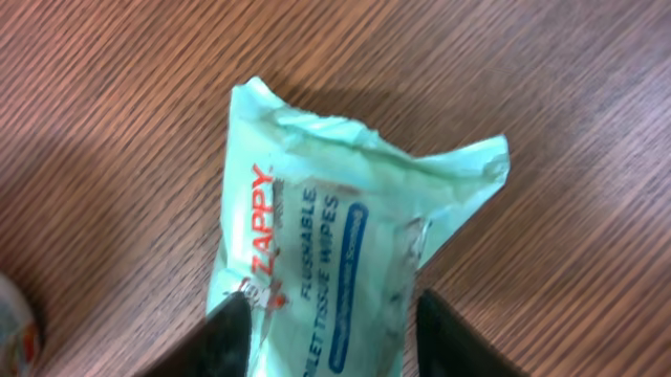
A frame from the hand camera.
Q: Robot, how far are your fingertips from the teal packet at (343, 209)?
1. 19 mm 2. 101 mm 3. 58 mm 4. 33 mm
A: 4
